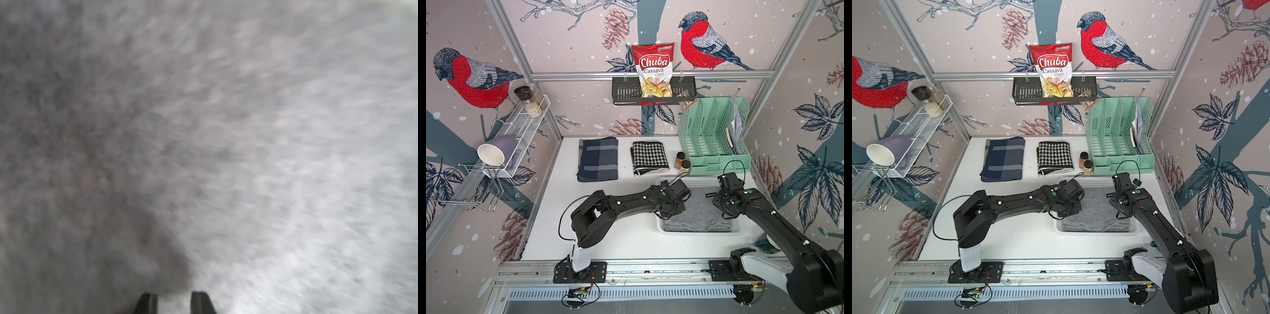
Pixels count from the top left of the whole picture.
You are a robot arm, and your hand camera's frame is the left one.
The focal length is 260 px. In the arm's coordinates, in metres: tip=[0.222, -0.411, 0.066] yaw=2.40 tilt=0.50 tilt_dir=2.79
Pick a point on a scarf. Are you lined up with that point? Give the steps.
Scarf: pixel (171, 106)
Going straight down, the gripper lands at: (176, 302)
Gap right in the picture ≈ 0.000 m
Gap up in the picture ≈ 0.065 m
Picture right, in the arm's axes = (cos(yaw), sin(yaw)) = (cos(2.40), sin(2.40)) = (-0.737, 0.675)
Picture up, in the arm's axes = (-sin(yaw), cos(yaw)) = (-0.675, -0.737)
Move = gap right × picture right + gap up × picture up = 0.000 × (-0.737, 0.675) + 0.065 × (-0.675, -0.737) = (-0.044, -0.048) m
New position = tip + move = (0.222, -0.411) + (-0.044, -0.048) = (0.178, -0.459) m
Distance to move = √((-0.044)² + (-0.048)²) = 0.065 m
Lined up (within 0.02 m)? 0.065 ≥ 0.02, so no
